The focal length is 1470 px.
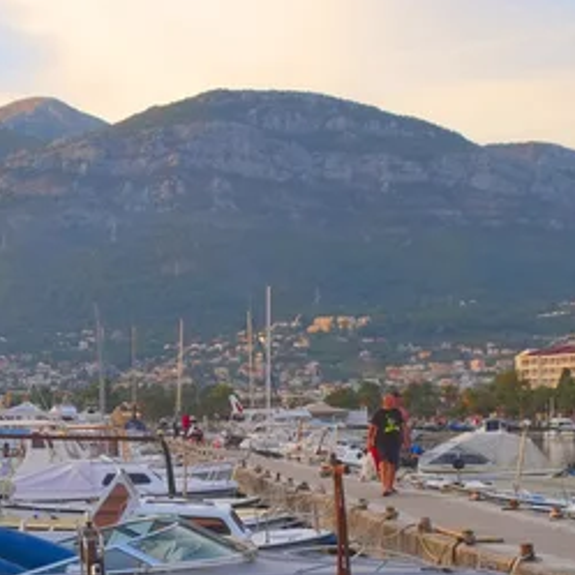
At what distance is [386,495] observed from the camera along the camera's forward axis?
27.8 m

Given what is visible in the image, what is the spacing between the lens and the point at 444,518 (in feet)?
79.5

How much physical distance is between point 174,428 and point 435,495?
3903 centimetres

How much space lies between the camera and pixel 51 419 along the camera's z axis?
74465mm

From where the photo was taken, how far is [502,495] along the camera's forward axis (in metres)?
31.4

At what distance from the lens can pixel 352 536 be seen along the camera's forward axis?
24417mm

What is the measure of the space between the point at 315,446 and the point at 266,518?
87.6 ft

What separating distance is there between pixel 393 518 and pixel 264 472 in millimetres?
18825

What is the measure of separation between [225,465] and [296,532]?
18621mm

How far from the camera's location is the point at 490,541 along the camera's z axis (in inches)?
772

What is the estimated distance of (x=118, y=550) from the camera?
49.8ft

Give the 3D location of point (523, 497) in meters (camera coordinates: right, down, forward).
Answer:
(5.01, 4.47, 31.19)

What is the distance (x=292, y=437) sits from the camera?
65002 millimetres

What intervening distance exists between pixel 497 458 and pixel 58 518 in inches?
1098

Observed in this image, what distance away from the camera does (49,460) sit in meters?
38.9

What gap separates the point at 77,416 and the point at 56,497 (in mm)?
47535

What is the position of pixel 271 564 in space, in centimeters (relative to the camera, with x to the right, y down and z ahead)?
(-17, 290, 1524)

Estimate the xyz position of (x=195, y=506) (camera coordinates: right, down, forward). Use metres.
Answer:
(-1.27, 3.03, 20.15)
